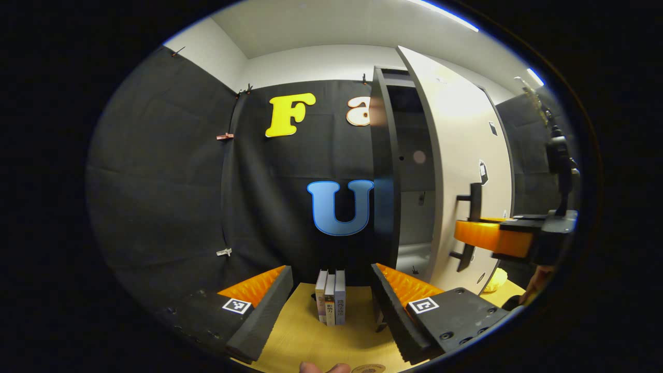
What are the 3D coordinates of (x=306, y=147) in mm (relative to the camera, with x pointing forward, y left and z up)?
(819, 119, 241)

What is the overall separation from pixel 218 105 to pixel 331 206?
0.94 metres

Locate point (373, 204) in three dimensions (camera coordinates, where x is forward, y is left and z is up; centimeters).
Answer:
(77.6, -20.7, -8.8)

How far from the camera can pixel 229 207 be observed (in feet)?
2.65

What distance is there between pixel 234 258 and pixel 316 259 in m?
0.51

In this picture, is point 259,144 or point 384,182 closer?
point 384,182

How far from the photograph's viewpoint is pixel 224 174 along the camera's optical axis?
804 millimetres

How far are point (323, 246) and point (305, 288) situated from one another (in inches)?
12.03

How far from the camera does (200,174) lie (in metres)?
0.64

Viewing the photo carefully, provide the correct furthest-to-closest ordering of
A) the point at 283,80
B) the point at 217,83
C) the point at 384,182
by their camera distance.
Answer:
the point at 283,80
the point at 217,83
the point at 384,182

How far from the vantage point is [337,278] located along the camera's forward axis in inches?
19.86

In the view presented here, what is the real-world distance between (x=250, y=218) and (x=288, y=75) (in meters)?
1.08

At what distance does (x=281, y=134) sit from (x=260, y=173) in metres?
0.27

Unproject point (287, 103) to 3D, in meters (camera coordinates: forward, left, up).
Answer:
(0.834, 0.253, 0.568)

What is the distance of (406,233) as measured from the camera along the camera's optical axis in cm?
58.5

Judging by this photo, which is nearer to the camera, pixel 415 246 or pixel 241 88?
pixel 415 246

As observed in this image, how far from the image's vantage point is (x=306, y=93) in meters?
0.84

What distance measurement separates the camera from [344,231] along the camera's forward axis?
78.2cm

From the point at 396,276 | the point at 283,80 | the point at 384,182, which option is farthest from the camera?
the point at 283,80

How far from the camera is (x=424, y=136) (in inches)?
22.83

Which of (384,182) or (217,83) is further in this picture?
(217,83)

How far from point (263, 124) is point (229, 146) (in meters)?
0.25

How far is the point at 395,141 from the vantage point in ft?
1.01
